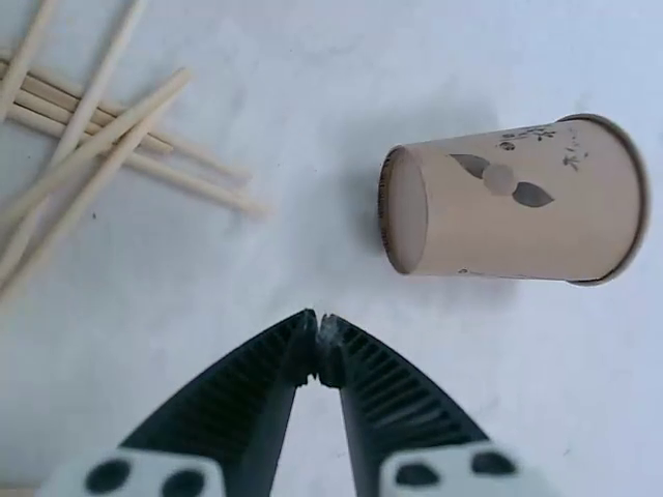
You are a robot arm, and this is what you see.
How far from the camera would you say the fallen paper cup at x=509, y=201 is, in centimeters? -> 16.7cm.
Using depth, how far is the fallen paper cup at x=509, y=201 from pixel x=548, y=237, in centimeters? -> 2.1cm.
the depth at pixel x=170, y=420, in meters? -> 0.090m.
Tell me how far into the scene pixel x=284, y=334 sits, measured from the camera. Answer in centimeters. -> 12.7cm.
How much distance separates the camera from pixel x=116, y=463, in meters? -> 0.076m.
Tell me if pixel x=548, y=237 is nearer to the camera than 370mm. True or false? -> True.
